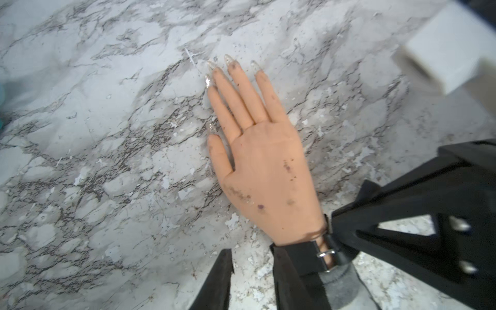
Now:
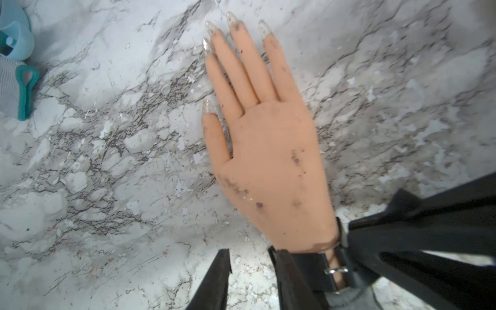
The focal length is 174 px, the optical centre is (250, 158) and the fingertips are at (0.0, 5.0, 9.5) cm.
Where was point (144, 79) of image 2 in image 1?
[126, 126]
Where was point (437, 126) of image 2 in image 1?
[367, 152]
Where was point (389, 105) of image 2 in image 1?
[334, 138]
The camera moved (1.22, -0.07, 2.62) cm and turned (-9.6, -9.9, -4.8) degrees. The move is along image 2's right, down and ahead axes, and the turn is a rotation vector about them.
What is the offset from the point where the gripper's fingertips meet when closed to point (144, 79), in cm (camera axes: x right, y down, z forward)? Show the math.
Same point in image 1: (126, 126)
Lens distortion: small
Corrected for the turn = (126, 126) rotated by (9.6, 9.9, 4.8) degrees = (166, 91)
Shift in x = 166 − 144 = 22 px
Pixels from centre = 166 − 250 = -84 px
Depth = (focal length × move right − pixels from centre × move ahead) ÷ shift = (174 × 1.22 − (-84) × 2.62) ÷ 22 = (212.28 − (-220.08)) ÷ 22 = 432.36 ÷ 22 = 19.7 cm
Right of the camera ≈ -12.1 cm
Down from the camera ≈ -8.3 cm
From the fingertips = (right, down, depth) − fingertips = (-12.1, -8.3, 19.7) − (0.0, 5.0, 9.5) = (-12.1, -13.3, 10.2) cm
Between the fingers? no
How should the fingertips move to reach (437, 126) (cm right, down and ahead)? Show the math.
Same point in image 1: (367, 152)
Lens distortion: small
Corrected for the turn = (367, 152) rotated by (9.6, 9.9, 4.8) degrees = (421, 132)
Shift in x = 421 − 437 = -16 px
Pixels from centre = 421 − 250 = 171 px
Depth = (focal length × move right − pixels from centre × move ahead) ÷ shift = (174 × 1.22 − 171 × 2.62) ÷ (-16) = (212.28 − 448.02) ÷ (-16) = -235.74 ÷ (-16) = 14.7 cm
Right of the camera ≈ 15.9 cm
Down from the camera ≈ -2.5 cm
From the fingertips = (right, down, depth) − fingertips = (15.9, -2.5, 14.7) − (0.0, 5.0, 9.5) = (15.9, -7.5, 5.2) cm
Between the fingers? no
